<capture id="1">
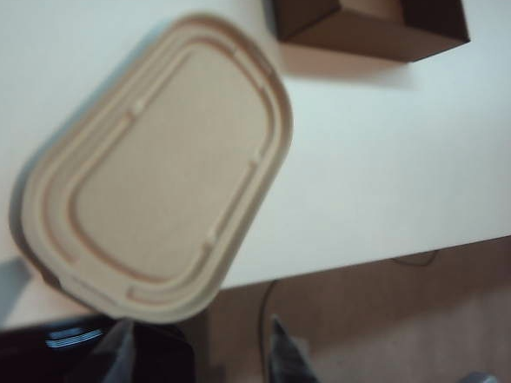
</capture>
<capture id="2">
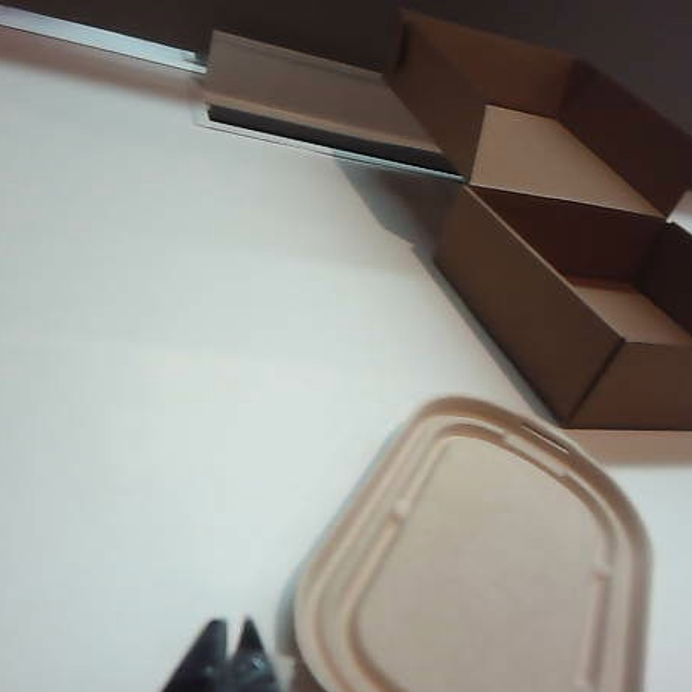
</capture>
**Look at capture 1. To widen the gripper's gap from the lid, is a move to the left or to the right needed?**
right

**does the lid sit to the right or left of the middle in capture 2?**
right

